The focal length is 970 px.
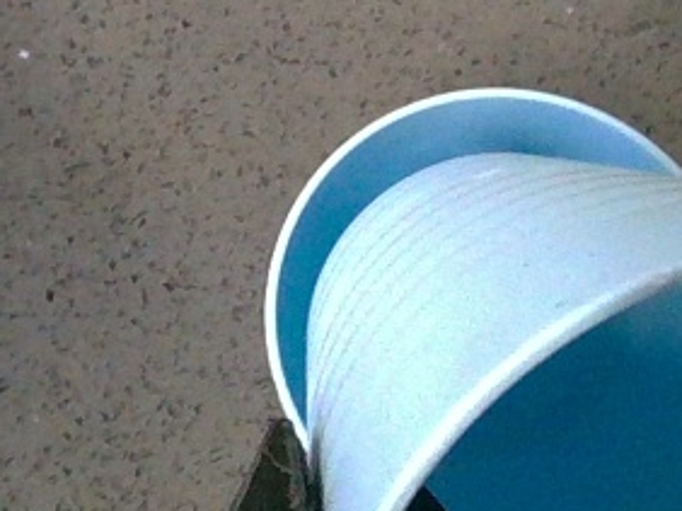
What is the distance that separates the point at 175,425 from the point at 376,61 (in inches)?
4.19

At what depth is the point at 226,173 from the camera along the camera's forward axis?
0.802 ft

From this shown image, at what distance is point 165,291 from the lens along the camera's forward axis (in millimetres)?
237

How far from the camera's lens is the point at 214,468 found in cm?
22.8

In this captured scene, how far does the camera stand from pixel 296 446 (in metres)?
0.093

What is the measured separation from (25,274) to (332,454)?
162 mm

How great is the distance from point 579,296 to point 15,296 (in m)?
0.189

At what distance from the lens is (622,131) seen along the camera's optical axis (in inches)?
6.37

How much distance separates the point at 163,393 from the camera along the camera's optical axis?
231 mm

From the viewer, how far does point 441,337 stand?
0.280 feet

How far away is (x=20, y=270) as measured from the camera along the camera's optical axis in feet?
0.771

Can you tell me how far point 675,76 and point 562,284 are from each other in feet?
0.662

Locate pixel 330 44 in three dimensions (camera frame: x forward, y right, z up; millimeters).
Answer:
(254, -3, 56)

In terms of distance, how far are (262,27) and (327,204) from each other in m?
0.108

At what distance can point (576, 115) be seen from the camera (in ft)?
0.528

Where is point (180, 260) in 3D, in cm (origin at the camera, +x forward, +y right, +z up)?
(23.9, -4.1, -0.1)

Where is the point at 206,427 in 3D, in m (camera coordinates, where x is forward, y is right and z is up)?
(0.230, -0.033, -0.041)
